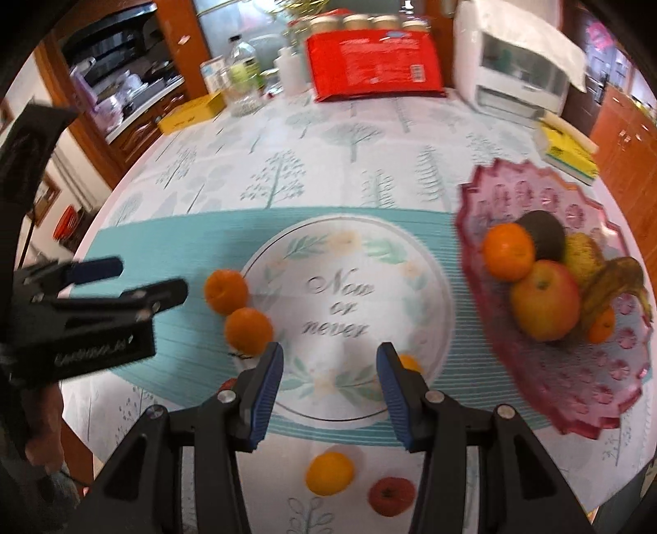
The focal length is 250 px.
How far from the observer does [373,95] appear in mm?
417

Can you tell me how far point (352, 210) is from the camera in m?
0.265

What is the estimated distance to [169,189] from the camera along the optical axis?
0.345 metres

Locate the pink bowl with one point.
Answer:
[575,390]

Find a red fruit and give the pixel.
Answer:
(391,495)

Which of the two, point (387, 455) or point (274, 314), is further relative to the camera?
point (274, 314)

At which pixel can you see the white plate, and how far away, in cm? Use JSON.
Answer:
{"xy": [349, 284], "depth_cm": 22.3}

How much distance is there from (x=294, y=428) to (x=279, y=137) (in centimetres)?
40.9

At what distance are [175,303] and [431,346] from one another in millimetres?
191

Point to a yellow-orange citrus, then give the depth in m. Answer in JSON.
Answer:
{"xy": [329, 473], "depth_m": 0.130}

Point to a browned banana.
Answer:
(612, 284)

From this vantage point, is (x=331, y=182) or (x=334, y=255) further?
(x=331, y=182)

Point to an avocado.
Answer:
(544,234)

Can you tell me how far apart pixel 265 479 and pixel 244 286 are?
16.6 cm

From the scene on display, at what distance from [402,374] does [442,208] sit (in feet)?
0.736

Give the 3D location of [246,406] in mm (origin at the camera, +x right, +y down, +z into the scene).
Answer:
(-28, 41, 73)

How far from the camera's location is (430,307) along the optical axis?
203 millimetres

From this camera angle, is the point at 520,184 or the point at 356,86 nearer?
the point at 520,184

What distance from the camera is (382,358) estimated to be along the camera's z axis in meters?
0.108

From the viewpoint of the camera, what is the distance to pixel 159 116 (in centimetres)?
106.0

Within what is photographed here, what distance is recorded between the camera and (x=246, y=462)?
15.6 cm

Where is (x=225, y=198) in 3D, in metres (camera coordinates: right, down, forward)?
(-0.140, -0.113, 0.303)

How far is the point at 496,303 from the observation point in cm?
16.2
